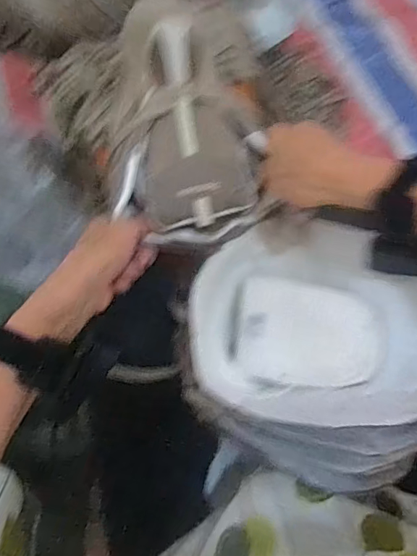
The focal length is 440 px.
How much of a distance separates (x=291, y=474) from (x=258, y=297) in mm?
149

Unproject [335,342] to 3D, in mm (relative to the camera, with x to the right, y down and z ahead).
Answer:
(107, 52, 361)

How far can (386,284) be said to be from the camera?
33.9cm

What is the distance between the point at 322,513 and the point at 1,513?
219 millimetres

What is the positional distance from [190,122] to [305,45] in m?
0.632

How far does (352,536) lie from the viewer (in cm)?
32.6

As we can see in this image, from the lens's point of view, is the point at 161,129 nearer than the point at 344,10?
Yes

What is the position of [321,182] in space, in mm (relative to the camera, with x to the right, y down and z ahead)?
(86, -72, 313)

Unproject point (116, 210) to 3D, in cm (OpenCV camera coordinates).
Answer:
(-7.5, -6.0, 37.7)

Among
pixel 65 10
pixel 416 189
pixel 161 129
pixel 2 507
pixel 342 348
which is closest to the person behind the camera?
pixel 416 189

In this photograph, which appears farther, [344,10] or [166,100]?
[344,10]

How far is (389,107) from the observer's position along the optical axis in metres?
0.826

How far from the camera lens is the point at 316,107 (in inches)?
32.71

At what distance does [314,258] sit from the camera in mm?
388

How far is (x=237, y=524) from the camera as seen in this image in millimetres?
366

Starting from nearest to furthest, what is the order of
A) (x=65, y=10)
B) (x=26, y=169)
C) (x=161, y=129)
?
(x=161, y=129) → (x=65, y=10) → (x=26, y=169)

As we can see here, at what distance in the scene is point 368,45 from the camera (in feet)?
2.816

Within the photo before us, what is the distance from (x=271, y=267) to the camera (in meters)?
0.413

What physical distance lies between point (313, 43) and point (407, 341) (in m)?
0.771

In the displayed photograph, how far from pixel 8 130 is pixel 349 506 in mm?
865

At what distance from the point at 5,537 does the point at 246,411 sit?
0.168 m

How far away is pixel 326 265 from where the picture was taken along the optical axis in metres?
0.378

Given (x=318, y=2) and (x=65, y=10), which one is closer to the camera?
(x=65, y=10)
